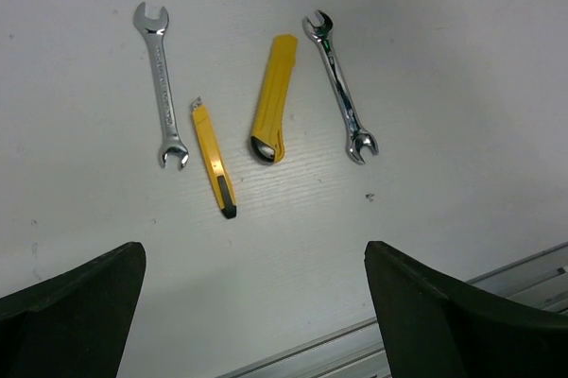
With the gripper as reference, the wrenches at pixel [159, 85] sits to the left.
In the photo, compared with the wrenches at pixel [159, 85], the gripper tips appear lower.
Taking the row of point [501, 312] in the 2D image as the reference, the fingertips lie above it.
